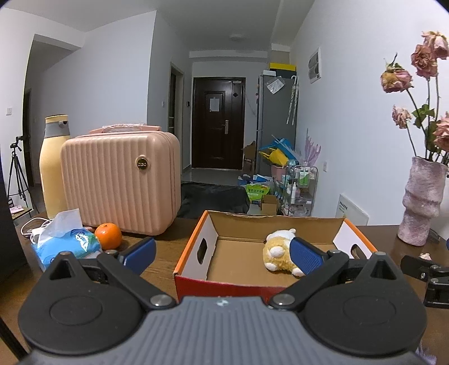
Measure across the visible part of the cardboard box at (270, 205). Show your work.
Real span ≈ 17.7 cm
Edges: (260, 205), (277, 205)
Span in the image = 277 − 260 = 17 px
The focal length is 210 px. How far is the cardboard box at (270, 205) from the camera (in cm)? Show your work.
Distance from the camera = focal length × real span / span in the image = 210 × 17.7 / 17 = 218.6 cm
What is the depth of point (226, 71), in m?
4.238
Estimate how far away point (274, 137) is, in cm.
287.5
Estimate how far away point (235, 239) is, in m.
0.475
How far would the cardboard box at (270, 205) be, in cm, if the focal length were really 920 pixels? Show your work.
Distance from the camera = focal length × real span / span in the image = 920 × 17.7 / 17 = 957.9 cm
